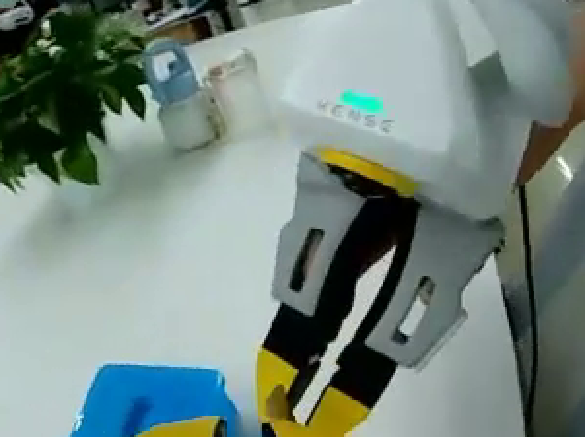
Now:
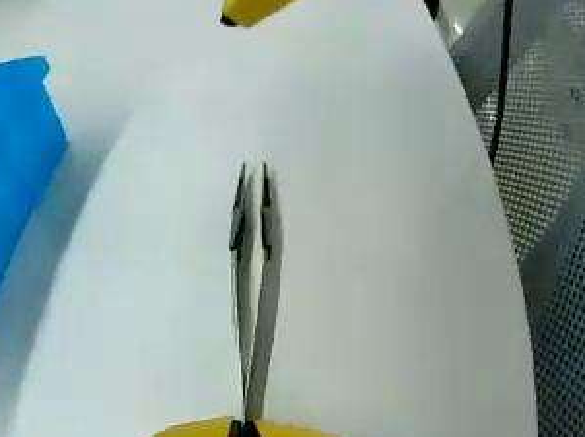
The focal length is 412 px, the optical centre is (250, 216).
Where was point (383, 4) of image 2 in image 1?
hidden
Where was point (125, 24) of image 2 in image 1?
[252, 281]
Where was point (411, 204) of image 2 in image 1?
out of view
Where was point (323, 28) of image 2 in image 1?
hidden
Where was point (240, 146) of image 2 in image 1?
hidden
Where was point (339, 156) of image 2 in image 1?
[423, 418]
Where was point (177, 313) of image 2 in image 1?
out of view
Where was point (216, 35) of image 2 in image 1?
hidden
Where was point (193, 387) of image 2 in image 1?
out of view
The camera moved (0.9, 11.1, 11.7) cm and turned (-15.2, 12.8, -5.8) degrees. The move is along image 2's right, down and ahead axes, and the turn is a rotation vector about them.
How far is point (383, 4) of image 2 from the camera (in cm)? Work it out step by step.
Match in image 1: hidden, so can't triangulate
Depth by eye ~ 29.2 cm
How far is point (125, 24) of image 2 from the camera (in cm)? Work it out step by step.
Match in image 1: (252, 281)
Lens distortion: too large to triangulate
Depth by eye ~ 30.7 cm
